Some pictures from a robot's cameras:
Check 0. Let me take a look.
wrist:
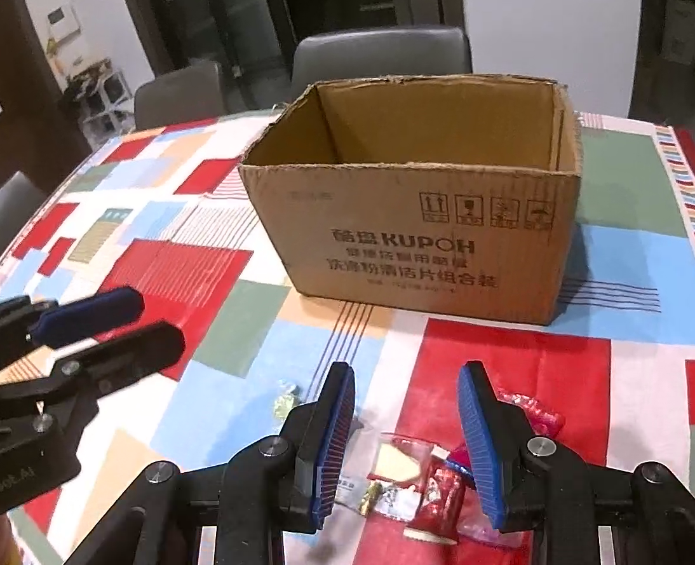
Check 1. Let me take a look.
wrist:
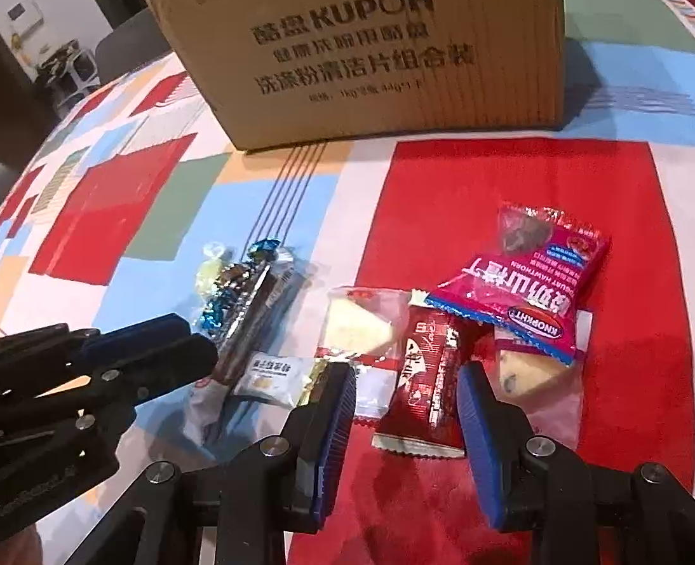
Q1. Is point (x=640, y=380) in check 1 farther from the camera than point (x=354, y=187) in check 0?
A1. nope

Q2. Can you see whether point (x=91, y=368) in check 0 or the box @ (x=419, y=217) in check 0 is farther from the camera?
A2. the box @ (x=419, y=217) in check 0

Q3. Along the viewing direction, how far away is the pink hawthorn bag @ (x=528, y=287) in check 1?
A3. about 13.0 centimeters

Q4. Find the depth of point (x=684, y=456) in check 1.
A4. about 9.6 centimeters

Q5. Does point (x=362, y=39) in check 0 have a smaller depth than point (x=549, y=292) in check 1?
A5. nope

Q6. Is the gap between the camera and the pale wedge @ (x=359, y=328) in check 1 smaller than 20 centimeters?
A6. yep

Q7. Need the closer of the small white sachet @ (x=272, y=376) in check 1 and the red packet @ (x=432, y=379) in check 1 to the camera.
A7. the red packet

